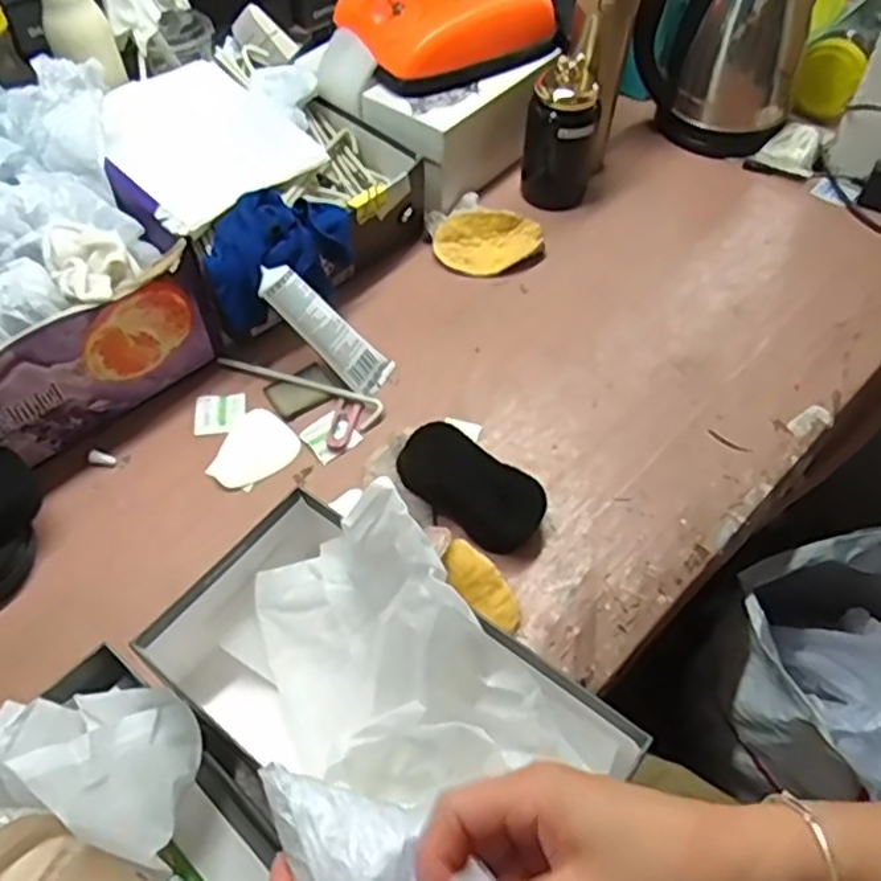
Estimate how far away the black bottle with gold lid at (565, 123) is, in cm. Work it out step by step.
Opposite edges: (575, 55), (549, 211)
Real span ≈ 17.7 cm
Span in pixels = √((575 - 549)² + (211 - 55)²) = 158 px
Focal length ≈ 760 px
Depth = focal length · real span / span in pixels = 760 · 17.7 / 158 = 85.1 cm
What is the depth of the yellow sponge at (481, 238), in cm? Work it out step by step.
Opposite edges: (432, 242), (544, 242)
Real span ≈ 12.3 cm
Span in pixels = 544 - 432 = 112 px
Depth = focal length · real span / span in pixels = 760 · 12.3 / 112 = 83.5 cm
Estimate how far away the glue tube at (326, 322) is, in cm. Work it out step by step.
Opposite edges: (261, 270), (385, 382)
Real span ≈ 15.6 cm
Span in pixels = √((385 - 261)² + (382 - 270)²) = 167 px
Depth = focal length · real span / span in pixels = 760 · 15.6 / 167 = 71.0 cm
